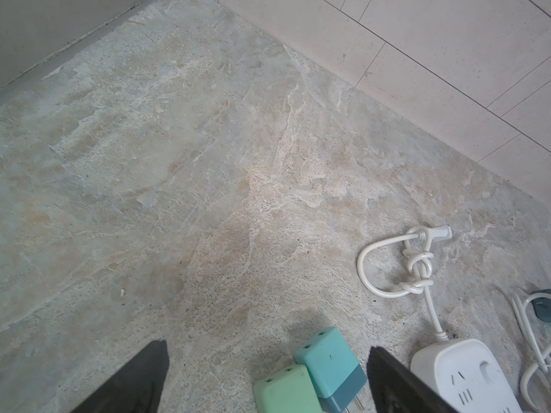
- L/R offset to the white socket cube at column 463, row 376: Right by 7.3 in
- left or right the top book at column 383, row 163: Top book not found
